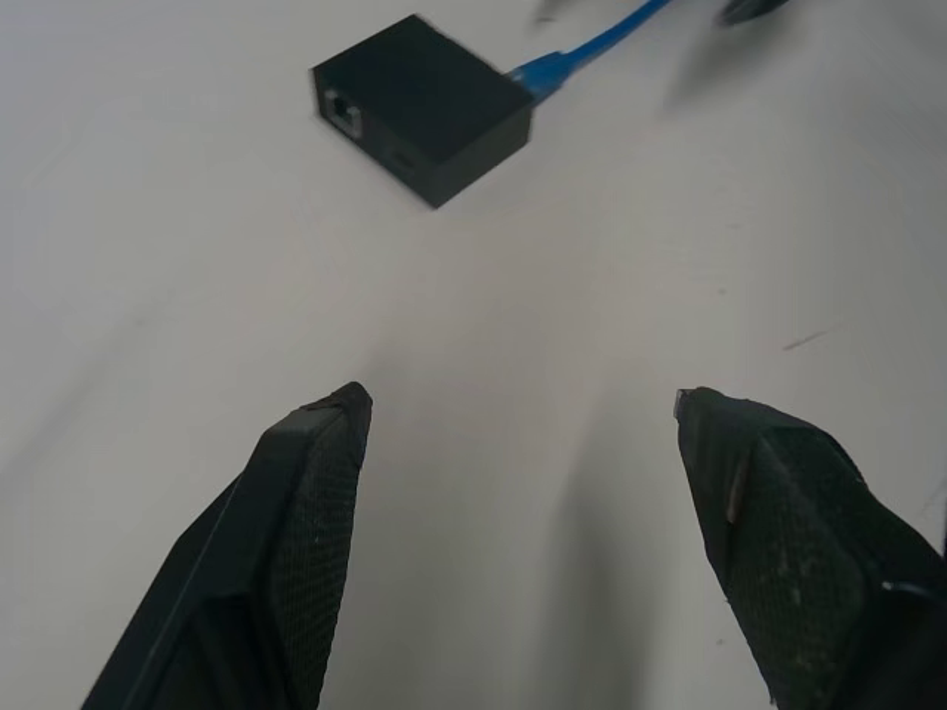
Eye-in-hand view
To fit around the small black box, the fingers should spread 5.8 cm.
As far as I can tell, the small black box is 17.4 cm from the camera.
